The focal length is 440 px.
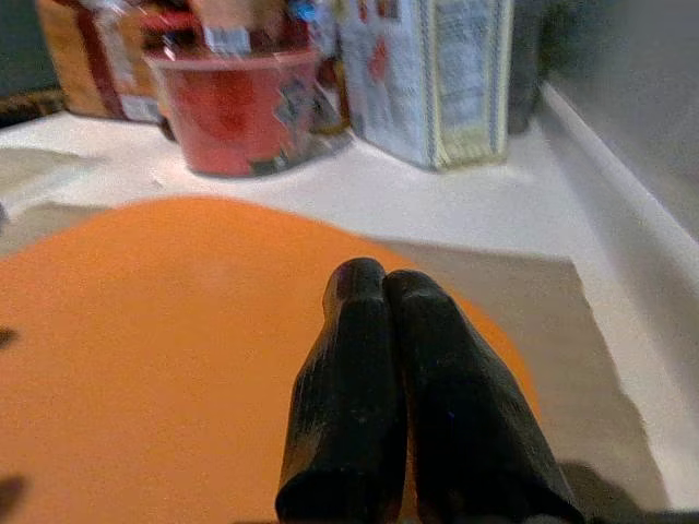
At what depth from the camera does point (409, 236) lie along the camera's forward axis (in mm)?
248

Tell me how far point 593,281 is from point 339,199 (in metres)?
0.163

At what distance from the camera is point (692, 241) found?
162mm

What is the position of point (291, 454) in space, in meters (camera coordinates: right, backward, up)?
(-0.008, -0.060, -0.027)

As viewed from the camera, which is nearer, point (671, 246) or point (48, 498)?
point (48, 498)

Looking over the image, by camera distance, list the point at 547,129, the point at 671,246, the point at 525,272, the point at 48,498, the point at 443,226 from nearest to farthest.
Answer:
the point at 48,498
the point at 671,246
the point at 525,272
the point at 443,226
the point at 547,129

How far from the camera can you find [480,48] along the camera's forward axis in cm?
30.6

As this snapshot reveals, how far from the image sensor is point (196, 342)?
158 mm

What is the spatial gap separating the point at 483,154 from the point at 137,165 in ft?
0.924

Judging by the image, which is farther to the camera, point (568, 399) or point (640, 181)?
point (640, 181)

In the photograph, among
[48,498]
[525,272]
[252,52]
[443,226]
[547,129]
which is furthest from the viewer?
[547,129]

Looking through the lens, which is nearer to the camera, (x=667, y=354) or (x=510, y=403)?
(x=510, y=403)

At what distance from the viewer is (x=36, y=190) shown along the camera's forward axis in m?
0.314

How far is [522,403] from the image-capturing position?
0.216 ft

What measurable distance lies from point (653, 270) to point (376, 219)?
0.143 metres

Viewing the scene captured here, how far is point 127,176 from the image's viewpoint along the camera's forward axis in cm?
34.0

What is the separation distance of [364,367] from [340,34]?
1.257ft

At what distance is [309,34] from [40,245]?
287 mm

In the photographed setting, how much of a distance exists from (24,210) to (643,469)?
0.347 meters

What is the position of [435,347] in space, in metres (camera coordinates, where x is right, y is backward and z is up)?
(0.013, -0.065, -0.013)

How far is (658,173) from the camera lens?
0.660 feet

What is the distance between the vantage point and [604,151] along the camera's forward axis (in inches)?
10.53

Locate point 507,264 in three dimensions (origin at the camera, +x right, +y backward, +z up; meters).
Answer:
(0.077, -0.216, -0.004)
